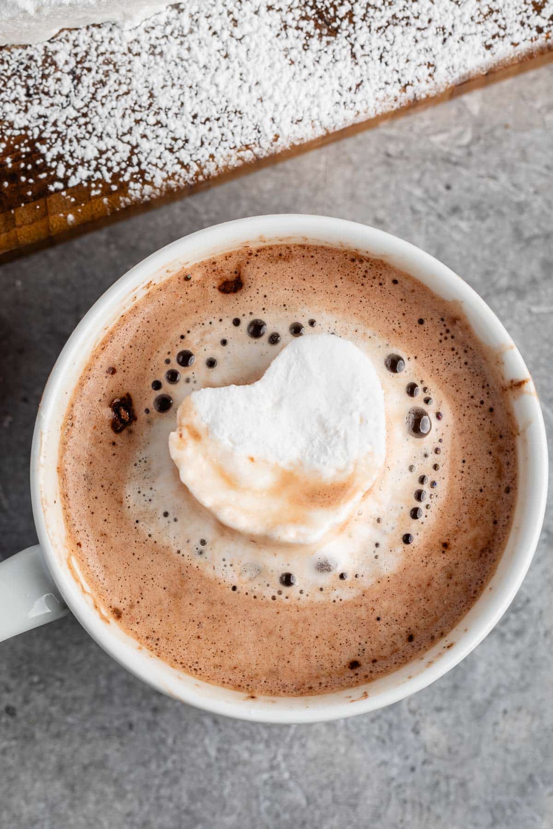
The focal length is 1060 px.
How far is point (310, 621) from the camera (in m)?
0.190
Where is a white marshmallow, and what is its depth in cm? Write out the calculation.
Pixel: (287, 442)
Edge pixels: (196, 497), (379, 384)
Size in pixels = √((379 - 196)² + (497 - 384)²) = 215 px
True size ≈ 3.7 cm
Depth = focal length · true size / size in pixels = 1060 · 3.7 / 215 = 18.2 cm
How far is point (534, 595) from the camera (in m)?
0.228
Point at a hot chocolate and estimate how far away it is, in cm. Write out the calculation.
Pixel: (221, 529)
Edge pixels: (69, 552), (503, 389)
Size in pixels = √((503 - 69)² + (552 - 389)²) = 464 px
True size ≈ 8.3 cm
Depth = focal length · true size / size in pixels = 1060 · 8.3 / 464 = 19.0 cm
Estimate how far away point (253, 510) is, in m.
0.183
